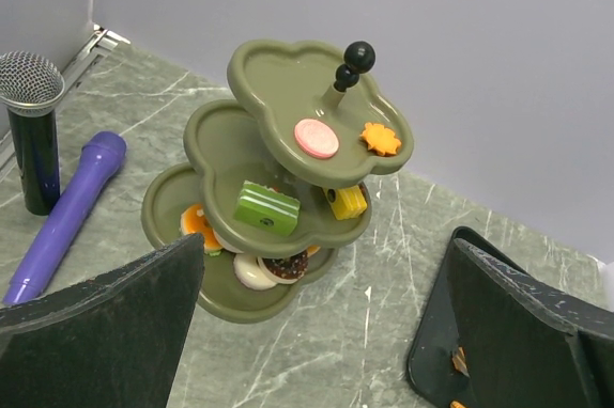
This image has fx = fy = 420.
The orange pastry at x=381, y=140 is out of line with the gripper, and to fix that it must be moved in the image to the left.
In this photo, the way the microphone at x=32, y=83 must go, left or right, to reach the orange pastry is right.
